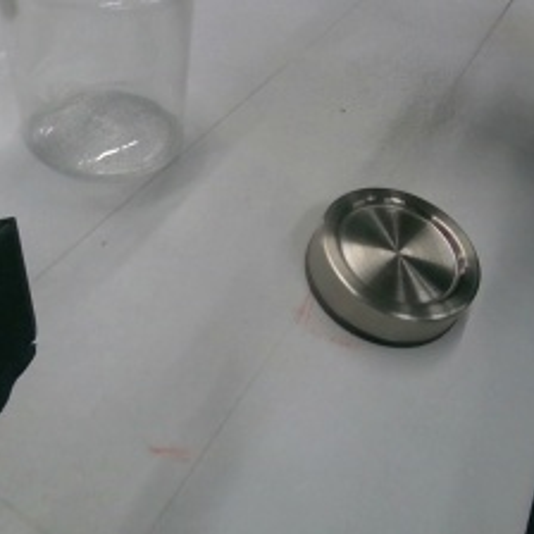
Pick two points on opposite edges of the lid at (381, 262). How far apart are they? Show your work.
Actual span ~ 7.1 cm
Opposite edges: (314, 229), (470, 307)
Span in the image = sqrt((470 - 314)**2 + (307 - 229)**2) = 174 px
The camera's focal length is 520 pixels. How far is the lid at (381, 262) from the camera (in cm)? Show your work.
Depth = focal length * actual span / span in the image = 520 * 7.1 / 174 = 21.2 cm
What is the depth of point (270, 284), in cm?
22.0
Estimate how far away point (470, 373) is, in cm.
21.4
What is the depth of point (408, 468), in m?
0.185
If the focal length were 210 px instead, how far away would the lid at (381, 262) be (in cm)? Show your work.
Depth = focal length * actual span / span in the image = 210 * 7.1 / 174 = 8.6 cm
